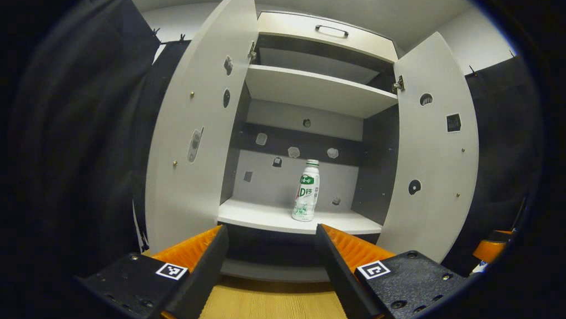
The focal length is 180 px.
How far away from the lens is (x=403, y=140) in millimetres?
422

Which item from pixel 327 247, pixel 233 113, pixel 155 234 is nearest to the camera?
pixel 327 247

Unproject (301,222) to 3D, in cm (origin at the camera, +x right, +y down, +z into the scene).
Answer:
(5.5, 20.9, 48.4)

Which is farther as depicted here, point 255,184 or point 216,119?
point 255,184

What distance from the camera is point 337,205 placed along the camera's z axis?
725mm

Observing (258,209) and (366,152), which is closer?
(258,209)

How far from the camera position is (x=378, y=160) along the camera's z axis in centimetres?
57.0

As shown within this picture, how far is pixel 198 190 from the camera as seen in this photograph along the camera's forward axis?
0.915 ft

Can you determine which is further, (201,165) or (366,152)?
(366,152)

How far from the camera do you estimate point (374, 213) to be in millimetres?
525

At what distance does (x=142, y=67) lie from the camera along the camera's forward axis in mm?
650

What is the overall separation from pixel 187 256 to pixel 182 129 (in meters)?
0.17

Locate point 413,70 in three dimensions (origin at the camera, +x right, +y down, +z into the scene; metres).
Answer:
(0.388, -0.279, 0.349)

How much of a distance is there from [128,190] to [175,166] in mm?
856

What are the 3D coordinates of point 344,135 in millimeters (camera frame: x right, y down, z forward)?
(267, -112, 723)

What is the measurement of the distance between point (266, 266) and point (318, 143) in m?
0.56

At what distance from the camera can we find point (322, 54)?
1.670ft

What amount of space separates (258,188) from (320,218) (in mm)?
286

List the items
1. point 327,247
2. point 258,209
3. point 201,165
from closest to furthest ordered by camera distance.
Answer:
point 327,247, point 201,165, point 258,209

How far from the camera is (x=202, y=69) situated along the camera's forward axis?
0.20 meters

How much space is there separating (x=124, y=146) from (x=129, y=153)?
65 mm

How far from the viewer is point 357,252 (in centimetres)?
9.9

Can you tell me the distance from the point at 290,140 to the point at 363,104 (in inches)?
12.88
